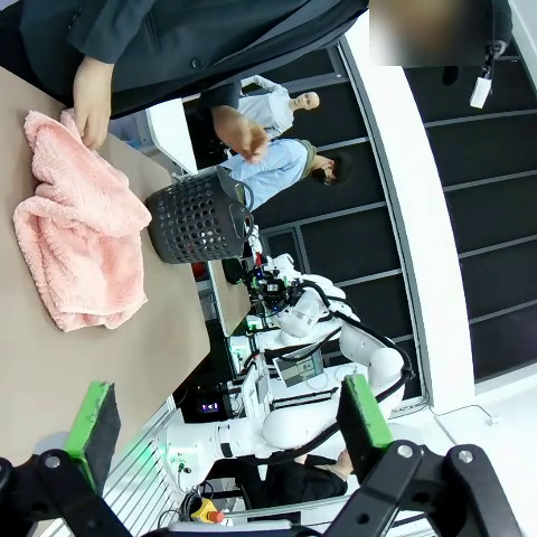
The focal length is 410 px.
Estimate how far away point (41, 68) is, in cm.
58.2
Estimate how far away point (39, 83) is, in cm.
60.4
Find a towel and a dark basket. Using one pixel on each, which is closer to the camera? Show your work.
Towel: pixel (78, 228), depth ≈ 56.5 cm
Dark basket: pixel (200, 215), depth ≈ 91.4 cm
Comparison: 56.5 < 91.4
Answer: towel
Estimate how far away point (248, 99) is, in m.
3.114
